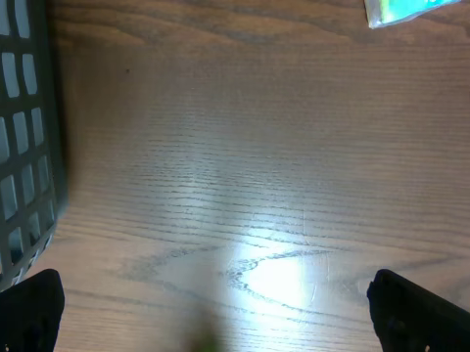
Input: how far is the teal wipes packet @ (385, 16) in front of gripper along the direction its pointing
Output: Around 161 mm forward.
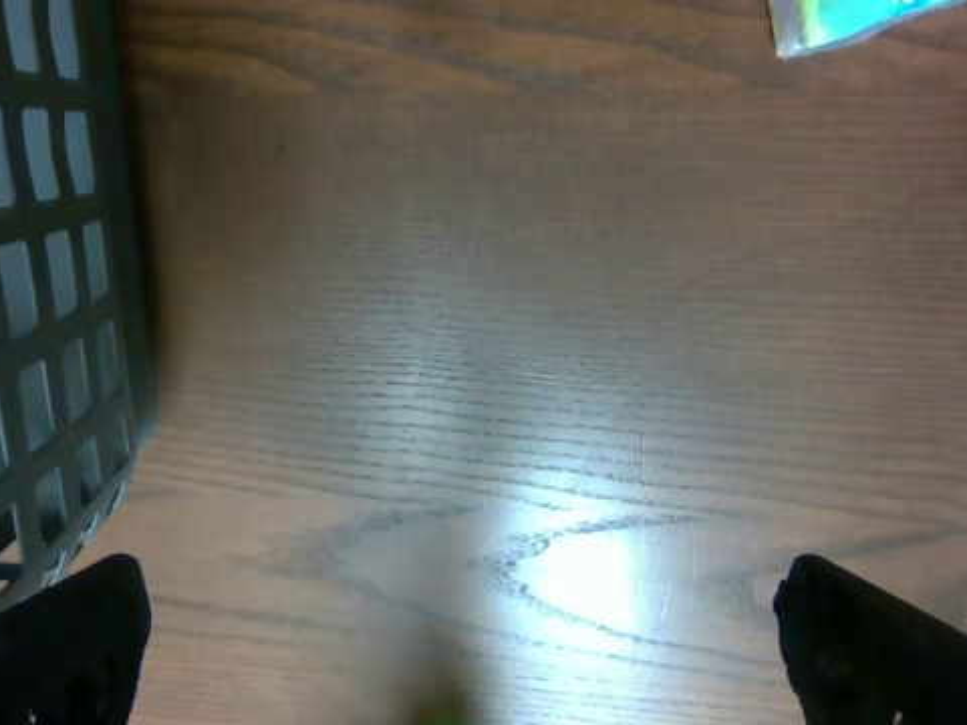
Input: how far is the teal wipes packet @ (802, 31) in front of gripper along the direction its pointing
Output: Around 162 mm forward.
